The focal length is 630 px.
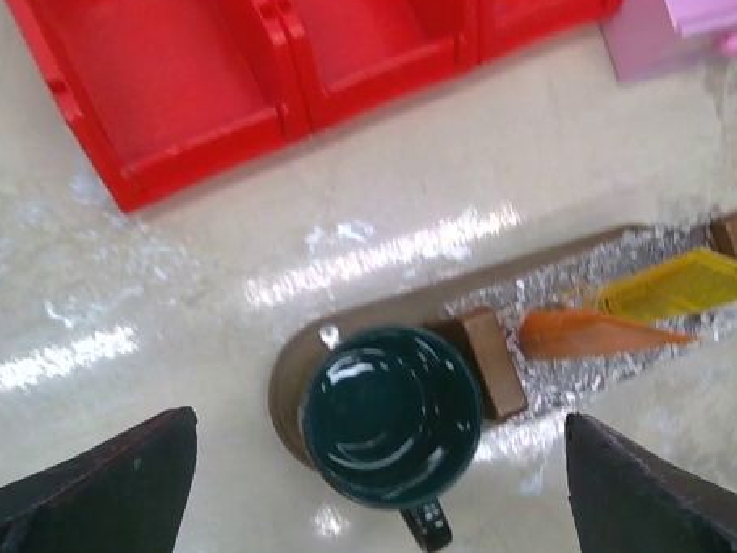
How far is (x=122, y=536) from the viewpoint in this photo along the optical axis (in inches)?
4.28

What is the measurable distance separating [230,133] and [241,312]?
0.109 metres

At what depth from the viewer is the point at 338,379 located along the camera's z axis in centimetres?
36.5

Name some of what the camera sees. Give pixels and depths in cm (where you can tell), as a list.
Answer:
- deep orange toothpaste tube (598,332): 26.3 cm
- brown wooden tray (379,316)
- dark green cup (390,416): 37.2 cm

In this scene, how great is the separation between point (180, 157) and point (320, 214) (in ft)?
0.312

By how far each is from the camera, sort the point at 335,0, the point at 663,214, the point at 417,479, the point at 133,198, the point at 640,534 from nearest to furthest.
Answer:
the point at 640,534 < the point at 417,479 < the point at 133,198 < the point at 335,0 < the point at 663,214

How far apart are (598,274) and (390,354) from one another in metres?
0.128

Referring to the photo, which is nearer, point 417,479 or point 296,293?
point 417,479

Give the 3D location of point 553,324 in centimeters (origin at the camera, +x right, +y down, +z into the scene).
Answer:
(9.1, 2.3, 30.3)

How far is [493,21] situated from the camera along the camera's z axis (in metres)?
0.402

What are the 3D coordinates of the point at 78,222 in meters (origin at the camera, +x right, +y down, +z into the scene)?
(-0.173, -0.032, 0.392)

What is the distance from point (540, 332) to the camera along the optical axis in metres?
0.319

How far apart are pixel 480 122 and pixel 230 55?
0.173m

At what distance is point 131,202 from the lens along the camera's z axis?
0.367 metres

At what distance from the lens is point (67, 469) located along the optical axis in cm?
10.3

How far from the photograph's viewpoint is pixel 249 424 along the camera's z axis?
0.393 meters

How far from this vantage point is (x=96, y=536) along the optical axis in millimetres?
100
